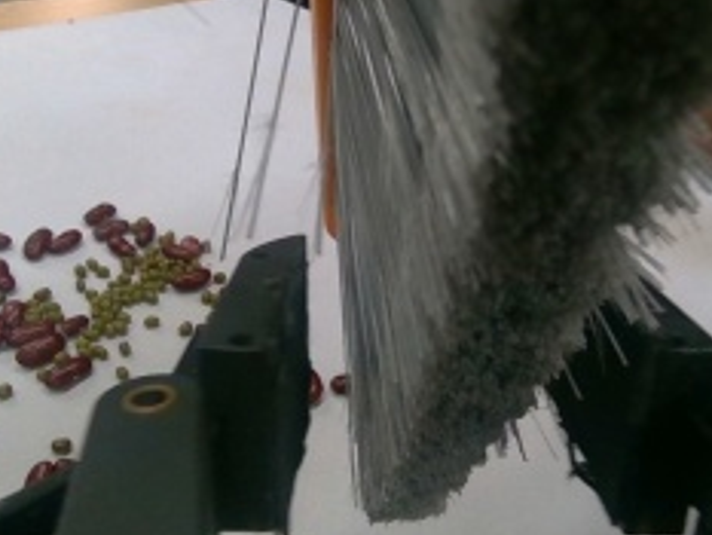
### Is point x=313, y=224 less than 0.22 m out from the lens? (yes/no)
No.

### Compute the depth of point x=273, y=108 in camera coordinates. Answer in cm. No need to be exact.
41 cm from the camera.

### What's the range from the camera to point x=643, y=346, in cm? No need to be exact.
The depth is 8 cm.

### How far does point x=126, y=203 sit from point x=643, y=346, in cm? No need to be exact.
26 cm

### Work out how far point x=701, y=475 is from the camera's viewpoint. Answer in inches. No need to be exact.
The camera is 3 in from point x=701, y=475.

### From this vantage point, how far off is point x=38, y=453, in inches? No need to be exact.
7 in from the camera.

